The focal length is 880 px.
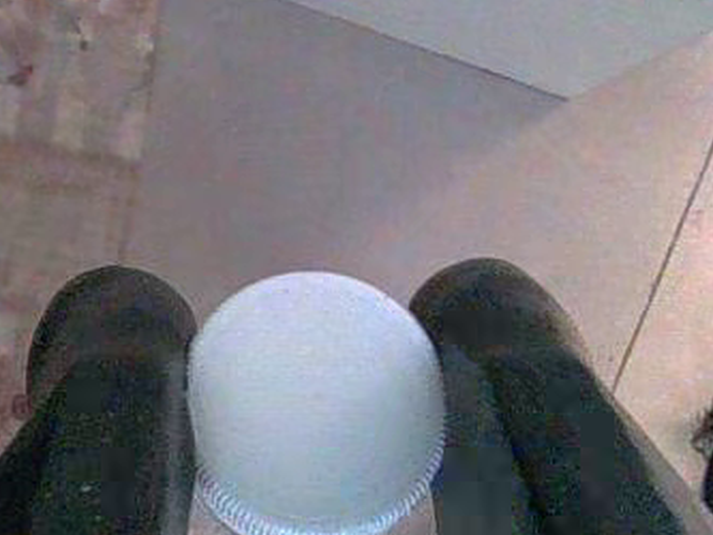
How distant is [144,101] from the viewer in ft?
2.119

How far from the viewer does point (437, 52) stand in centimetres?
64.0

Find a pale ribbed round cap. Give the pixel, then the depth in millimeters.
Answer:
(315, 416), 83 millimeters

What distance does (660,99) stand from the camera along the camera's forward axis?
0.664 m

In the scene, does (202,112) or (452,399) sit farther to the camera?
(202,112)

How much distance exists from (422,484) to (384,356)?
1.3 cm

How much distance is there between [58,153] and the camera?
2.116ft

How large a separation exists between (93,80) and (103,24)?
0.042m

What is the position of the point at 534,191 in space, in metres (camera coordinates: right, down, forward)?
(0.128, -0.055, 0.662)

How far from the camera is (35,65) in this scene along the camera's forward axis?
639 mm

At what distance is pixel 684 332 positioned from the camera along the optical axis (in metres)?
0.675

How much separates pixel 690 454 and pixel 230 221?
0.383 m

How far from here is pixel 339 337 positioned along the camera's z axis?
87 mm

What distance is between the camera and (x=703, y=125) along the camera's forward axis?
2.188ft

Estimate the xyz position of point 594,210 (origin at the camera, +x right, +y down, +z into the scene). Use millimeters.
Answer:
(171, -41, 665)

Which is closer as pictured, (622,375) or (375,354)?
(375,354)

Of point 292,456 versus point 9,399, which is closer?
point 292,456
